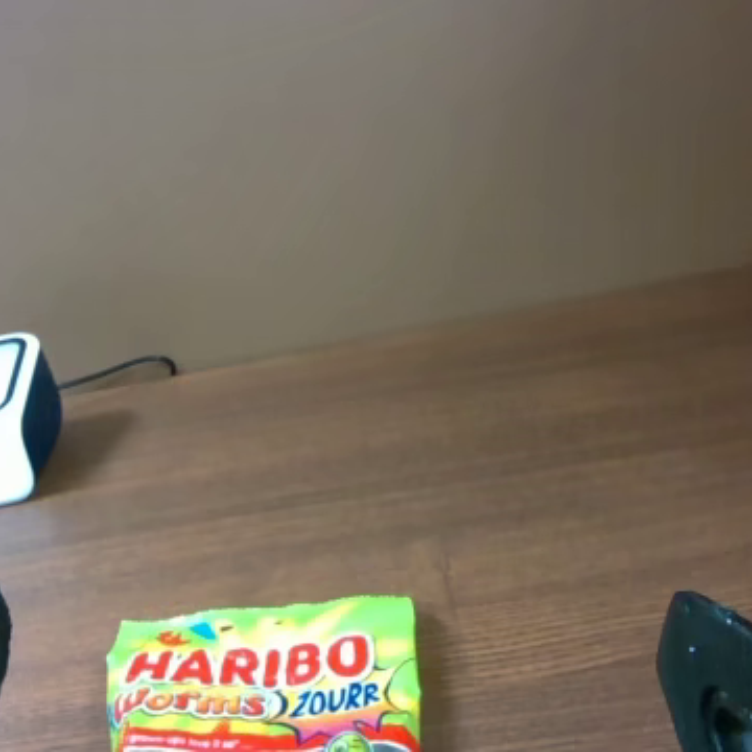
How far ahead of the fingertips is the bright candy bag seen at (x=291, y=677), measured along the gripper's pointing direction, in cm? 13.1
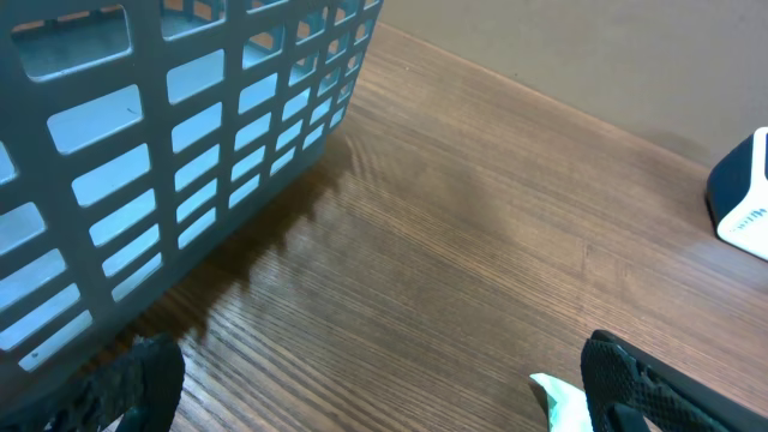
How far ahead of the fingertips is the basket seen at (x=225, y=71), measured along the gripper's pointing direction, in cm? 8.5
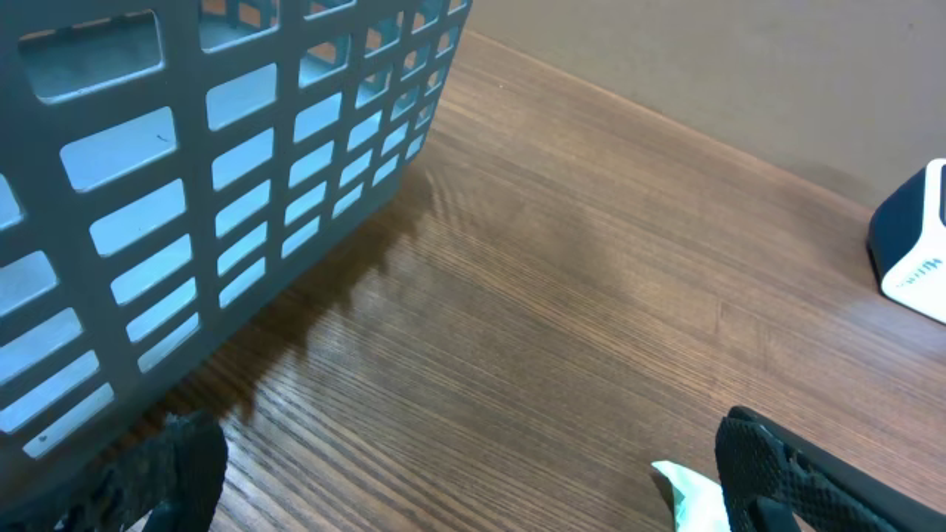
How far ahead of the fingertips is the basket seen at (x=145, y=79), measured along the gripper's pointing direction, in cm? 4.3
